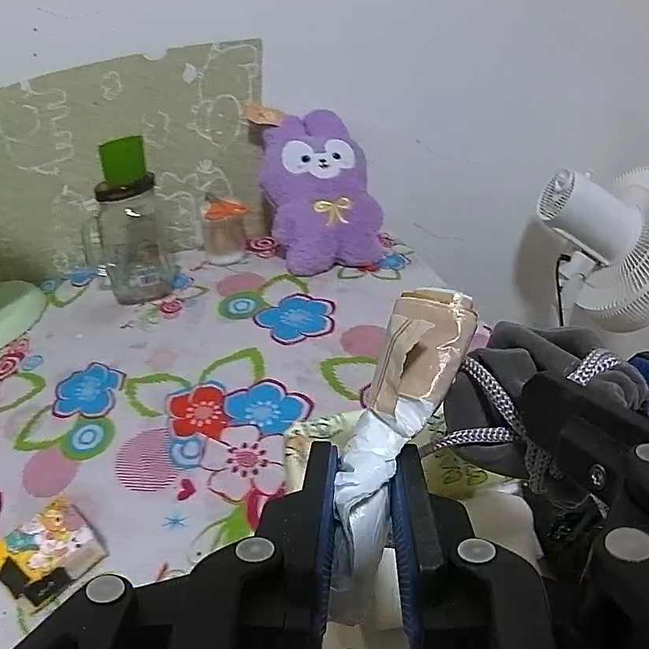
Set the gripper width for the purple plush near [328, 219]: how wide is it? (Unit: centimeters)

About 11.6 centimeters

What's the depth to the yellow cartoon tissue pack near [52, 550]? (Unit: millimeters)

About 230 millimeters

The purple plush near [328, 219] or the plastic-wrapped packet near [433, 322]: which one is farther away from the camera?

The purple plush

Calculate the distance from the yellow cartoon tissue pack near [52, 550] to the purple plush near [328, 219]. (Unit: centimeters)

About 43.9 centimeters

